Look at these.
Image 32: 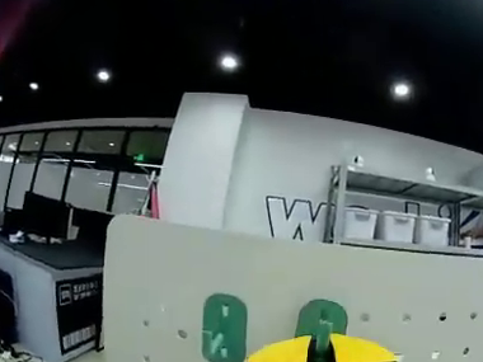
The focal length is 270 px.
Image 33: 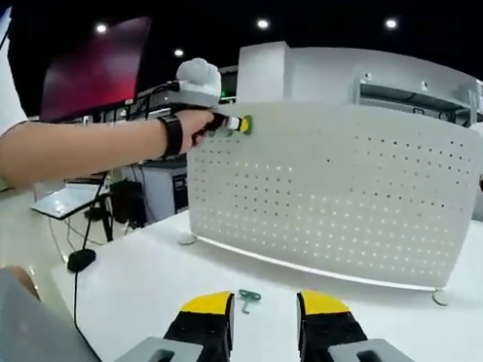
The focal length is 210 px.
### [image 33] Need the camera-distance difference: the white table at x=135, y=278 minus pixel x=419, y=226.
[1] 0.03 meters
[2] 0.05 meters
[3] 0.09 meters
3

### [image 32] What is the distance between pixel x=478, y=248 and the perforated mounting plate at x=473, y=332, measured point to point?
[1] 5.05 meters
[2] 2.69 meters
2

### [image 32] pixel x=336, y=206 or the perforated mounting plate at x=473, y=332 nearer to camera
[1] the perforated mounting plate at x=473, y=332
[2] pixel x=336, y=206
1

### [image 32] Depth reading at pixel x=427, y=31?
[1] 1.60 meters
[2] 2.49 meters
1

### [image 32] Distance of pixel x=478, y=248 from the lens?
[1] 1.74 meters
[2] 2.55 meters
1

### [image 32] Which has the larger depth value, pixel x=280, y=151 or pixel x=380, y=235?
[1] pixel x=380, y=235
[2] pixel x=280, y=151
2

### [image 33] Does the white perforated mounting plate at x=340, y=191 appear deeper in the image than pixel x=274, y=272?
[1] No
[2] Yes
1

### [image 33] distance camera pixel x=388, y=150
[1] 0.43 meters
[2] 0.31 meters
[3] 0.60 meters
2

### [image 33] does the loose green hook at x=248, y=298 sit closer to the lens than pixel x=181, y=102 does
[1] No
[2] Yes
1

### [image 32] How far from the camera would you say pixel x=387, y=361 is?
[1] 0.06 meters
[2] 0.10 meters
1

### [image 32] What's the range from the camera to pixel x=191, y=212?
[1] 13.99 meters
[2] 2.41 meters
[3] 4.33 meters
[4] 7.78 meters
2

